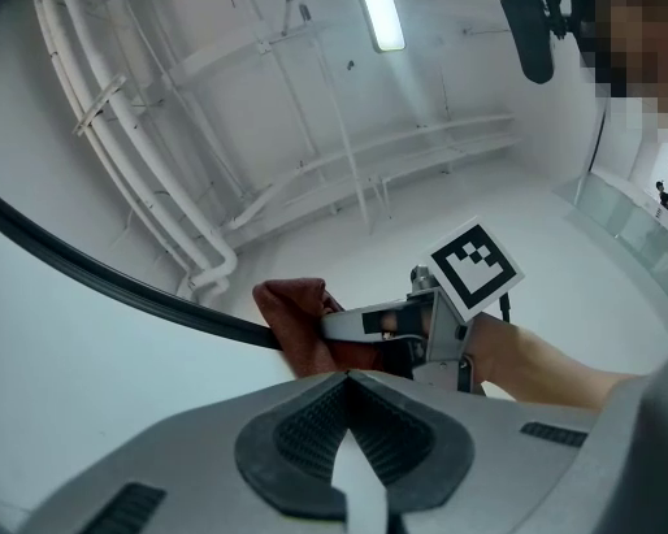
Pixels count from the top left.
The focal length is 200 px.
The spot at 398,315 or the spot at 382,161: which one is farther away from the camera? spot at 382,161
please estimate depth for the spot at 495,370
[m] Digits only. 0.13
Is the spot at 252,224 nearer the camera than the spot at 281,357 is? no
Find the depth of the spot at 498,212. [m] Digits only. 1.40
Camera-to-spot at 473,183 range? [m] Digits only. 1.77
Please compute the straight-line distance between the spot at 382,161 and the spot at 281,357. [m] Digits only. 2.00
